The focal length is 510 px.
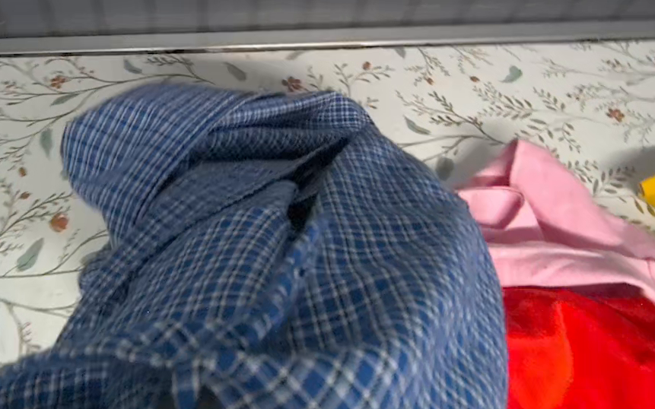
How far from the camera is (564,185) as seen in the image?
43.9cm

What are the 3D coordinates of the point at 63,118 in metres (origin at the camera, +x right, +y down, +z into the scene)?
(-0.250, -0.074, 0.440)

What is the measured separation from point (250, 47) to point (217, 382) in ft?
1.508

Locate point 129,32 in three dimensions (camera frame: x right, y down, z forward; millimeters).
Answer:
(-219, -179, 522)

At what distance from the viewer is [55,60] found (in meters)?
0.463

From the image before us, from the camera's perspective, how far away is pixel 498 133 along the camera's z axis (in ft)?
1.734

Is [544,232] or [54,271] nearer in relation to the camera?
[54,271]

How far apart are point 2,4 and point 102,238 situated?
0.888ft

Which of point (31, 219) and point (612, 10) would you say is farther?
point (612, 10)

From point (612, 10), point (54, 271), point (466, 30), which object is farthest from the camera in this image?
point (612, 10)

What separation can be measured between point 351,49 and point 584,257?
0.878 feet

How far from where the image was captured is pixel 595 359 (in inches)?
14.75

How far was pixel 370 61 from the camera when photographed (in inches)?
21.15

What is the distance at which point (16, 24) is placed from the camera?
0.479m

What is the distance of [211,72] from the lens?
0.495 m

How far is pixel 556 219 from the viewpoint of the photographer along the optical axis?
43.4 centimetres

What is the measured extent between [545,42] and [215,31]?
13.35 inches
